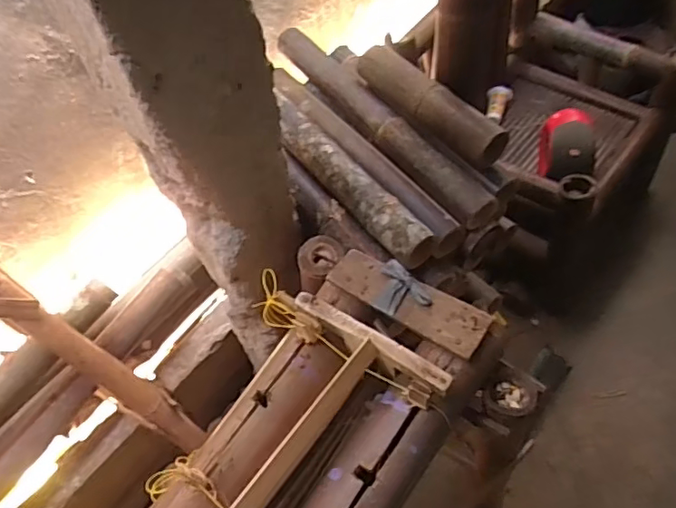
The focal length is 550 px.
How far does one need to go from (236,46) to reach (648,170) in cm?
144.1

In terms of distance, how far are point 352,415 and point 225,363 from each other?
2.465 feet

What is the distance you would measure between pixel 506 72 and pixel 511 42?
0.084 m

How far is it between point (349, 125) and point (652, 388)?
1168mm

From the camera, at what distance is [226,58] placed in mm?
635

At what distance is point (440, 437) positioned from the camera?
1.817ft

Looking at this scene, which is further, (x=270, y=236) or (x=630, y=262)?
(x=630, y=262)

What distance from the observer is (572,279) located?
1559 mm

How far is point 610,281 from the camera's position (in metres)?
1.579

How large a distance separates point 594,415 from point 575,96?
0.918 meters

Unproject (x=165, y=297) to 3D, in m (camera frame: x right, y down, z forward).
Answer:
(-0.371, 0.095, 1.186)

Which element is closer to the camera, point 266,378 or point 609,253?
point 266,378

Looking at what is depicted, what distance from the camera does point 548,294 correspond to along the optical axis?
1568 mm

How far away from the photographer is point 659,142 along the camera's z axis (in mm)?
1587

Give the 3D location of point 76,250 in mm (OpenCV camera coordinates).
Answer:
(-718, -9, 1515)

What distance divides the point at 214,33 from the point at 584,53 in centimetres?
134.2

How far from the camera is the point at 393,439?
0.536 meters

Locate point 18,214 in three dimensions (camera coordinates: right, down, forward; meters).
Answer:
(-0.766, -0.094, 1.322)

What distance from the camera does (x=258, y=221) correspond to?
857 millimetres

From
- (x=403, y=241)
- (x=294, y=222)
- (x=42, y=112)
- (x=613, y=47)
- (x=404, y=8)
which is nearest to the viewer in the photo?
(x=403, y=241)

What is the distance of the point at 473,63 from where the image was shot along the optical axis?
1607mm

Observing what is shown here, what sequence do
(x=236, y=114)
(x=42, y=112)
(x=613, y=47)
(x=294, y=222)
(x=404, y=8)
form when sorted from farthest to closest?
(x=404, y=8) > (x=613, y=47) > (x=42, y=112) > (x=294, y=222) > (x=236, y=114)

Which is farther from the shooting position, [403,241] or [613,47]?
[613,47]
